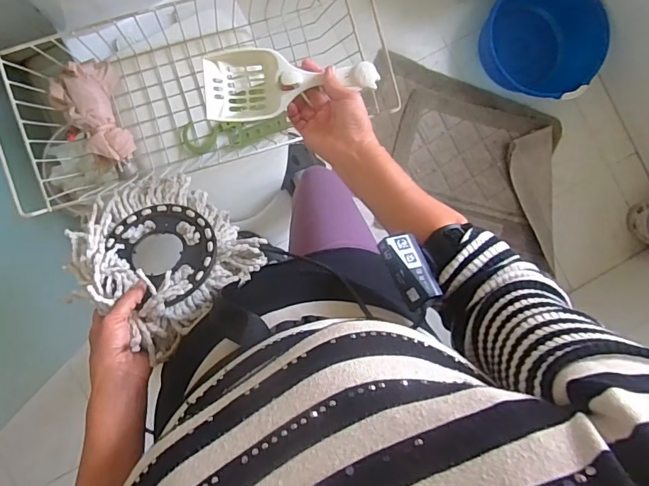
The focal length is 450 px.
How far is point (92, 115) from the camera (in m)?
0.84
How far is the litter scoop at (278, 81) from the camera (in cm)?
60.8
